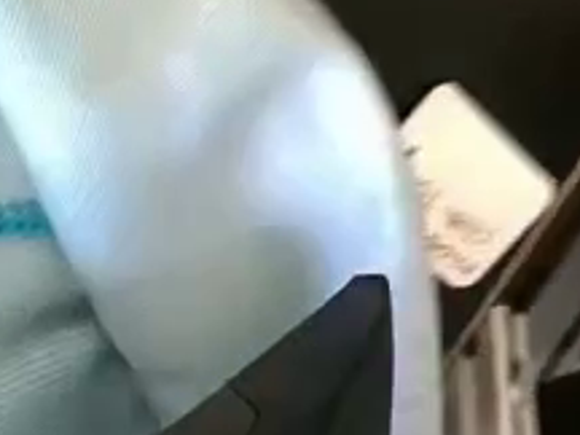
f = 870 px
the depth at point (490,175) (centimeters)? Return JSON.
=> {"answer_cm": 21.7}
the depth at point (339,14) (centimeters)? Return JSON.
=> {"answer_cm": 17.7}
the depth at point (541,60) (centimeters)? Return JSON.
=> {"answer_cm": 21.5}
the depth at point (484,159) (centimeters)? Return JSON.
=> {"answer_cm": 21.5}
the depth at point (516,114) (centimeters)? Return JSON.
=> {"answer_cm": 21.8}
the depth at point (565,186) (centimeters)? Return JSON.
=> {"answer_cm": 22.7}
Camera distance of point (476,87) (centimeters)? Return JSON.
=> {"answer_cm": 20.7}
